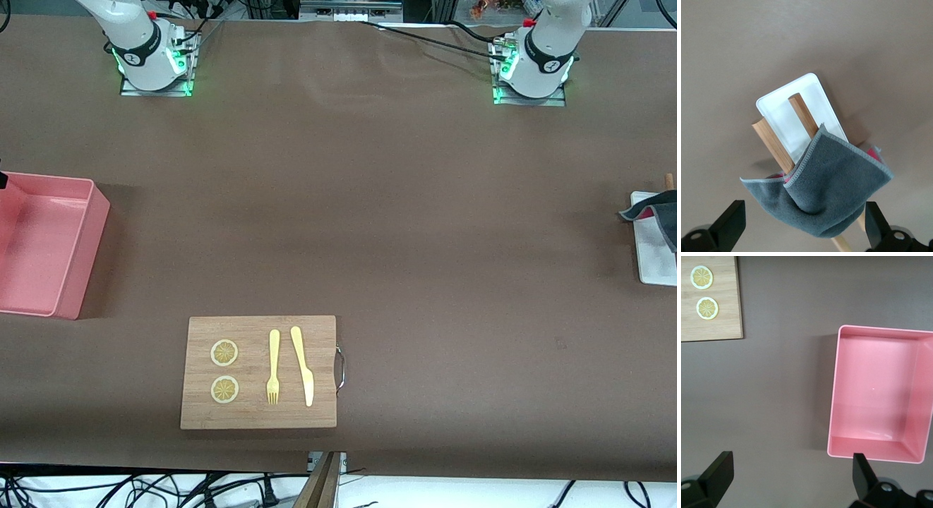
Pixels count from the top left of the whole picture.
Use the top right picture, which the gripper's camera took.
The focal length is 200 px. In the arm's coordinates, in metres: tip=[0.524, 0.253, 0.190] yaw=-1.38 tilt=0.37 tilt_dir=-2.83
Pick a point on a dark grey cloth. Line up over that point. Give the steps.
Dark grey cloth: pixel (828, 183)
Spot straight below the gripper: (806, 155)
Offset right in the image ≈ 0.025 m
Offset up in the image ≈ -0.044 m
Image right, in the arm's axes = (cos(yaw), sin(yaw)) = (cos(-1.38), sin(-1.38)) = (0.190, -0.982)
Image up, in the arm's axes = (-sin(yaw), cos(yaw)) = (0.982, 0.190)
Move = offset right × image right + offset up × image up = 0.025 × (0.190, -0.982) + (-0.044) × (0.982, 0.190) = (-0.038, -0.033) m
Target = tip + move = (0.524, 0.253) + (-0.038, -0.033) = (0.486, 0.220) m
Distance to move = √((-0.038)² + (-0.033)²) = 0.050 m
Lined up before moving (within 0.02 m)? 0.050 ≥ 0.02, so no
